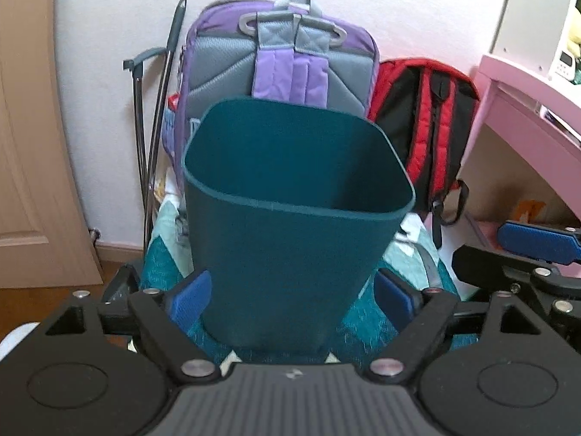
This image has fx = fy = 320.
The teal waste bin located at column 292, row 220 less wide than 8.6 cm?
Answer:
nope
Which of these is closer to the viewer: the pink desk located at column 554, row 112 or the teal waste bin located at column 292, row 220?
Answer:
the teal waste bin
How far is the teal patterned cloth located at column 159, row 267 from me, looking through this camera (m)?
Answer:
around 0.503 m
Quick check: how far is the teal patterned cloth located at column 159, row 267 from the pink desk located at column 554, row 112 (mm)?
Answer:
around 745 mm
